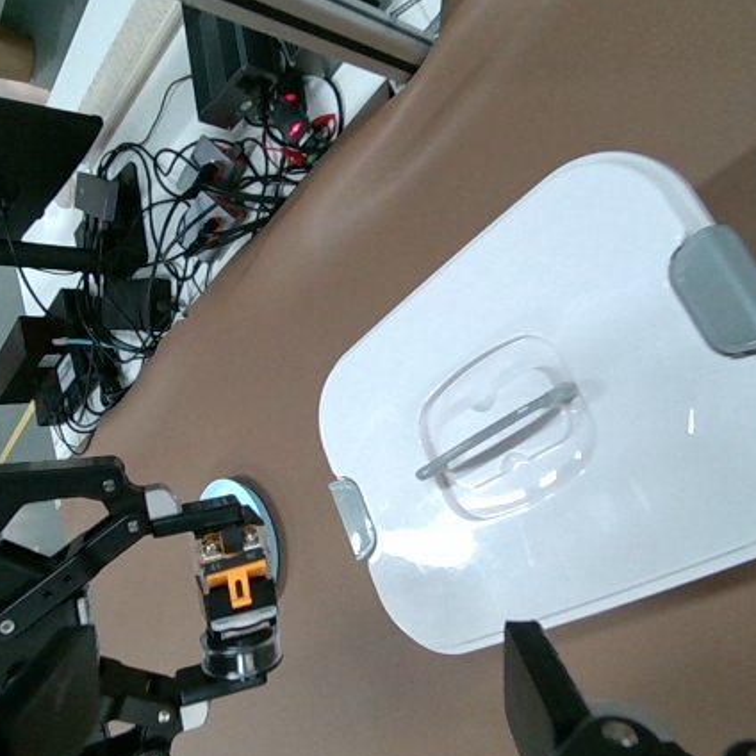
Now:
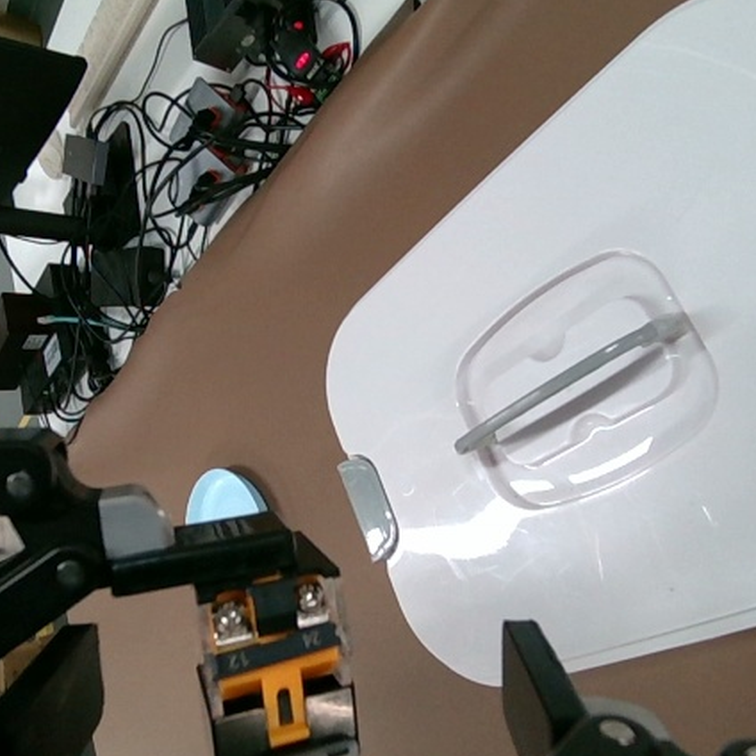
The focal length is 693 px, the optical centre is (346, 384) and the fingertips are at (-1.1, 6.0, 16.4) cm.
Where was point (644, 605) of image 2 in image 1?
[550, 591]
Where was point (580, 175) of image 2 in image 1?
[504, 277]
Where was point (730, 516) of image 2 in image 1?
[604, 527]
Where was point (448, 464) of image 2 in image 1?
[413, 486]
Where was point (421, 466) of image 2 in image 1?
[393, 486]
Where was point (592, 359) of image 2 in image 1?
[515, 413]
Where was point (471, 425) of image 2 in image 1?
[431, 457]
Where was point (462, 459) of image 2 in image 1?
[424, 482]
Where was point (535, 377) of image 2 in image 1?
[475, 423]
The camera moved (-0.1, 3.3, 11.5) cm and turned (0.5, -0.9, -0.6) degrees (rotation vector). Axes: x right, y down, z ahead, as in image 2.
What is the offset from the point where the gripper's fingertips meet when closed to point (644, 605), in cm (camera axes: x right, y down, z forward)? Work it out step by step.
Same point in image 1: (550, 591)
Lens distortion: small
Corrected for the turn = (550, 591) rotated by (-0.5, 0.9, 0.6) degrees = (560, 601)
Parallax in x = 560 - 644 = -84 px
Pixels from centre = 560 - 346 = 214 px
Depth = (focal length · move right - pixels from centre · move ahead) / parallax = (693 · (-0.1) - 214 · 11.5) / (-84) = (-69.3 - 2461) / (-84) = -2530.3 / (-84) = 30.1 cm
Right of the camera ≈ 13.1 cm
Down from the camera ≈ 9.7 cm
From the fingertips = (right, down, depth) - fingertips = (13.1, 9.7, 30.1) - (-1.1, 6.0, 16.4) = (14.2, 3.7, 13.7) cm
Between the fingers? no
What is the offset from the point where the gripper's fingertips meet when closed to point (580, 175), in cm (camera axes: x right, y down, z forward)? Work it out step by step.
Same point in image 1: (504, 277)
Lens distortion: small
Corrected for the turn = (504, 277) rotated by (-0.5, 0.9, 0.6) degrees = (516, 285)
Parallax in y = 285 - 175 = 110 px
Pixels from centre = 285 - 384 = -99 px
Depth = (focal length · move down - pixels from centre · move ahead) / parallax = (693 · 3.3 - (-99) · 11.5) / 110 = (2286.9 - (-1138.5)) / 110 = 3425.4 / 110 = 31.1 cm
Right of the camera = (x - centre x) · depth / focal length = (580 - 346) · 31.1 / 693 = 10.5 cm
Down from the camera = (y - centre y) · depth / focal length = (175 - 384) · 31.1 / 693 = -9.4 cm
From the fingertips = (right, down, depth) - fingertips = (10.5, -9.4, 31.1) - (-1.1, 6.0, 16.4) = (11.6, -15.4, 14.7) cm
Between the fingers? no
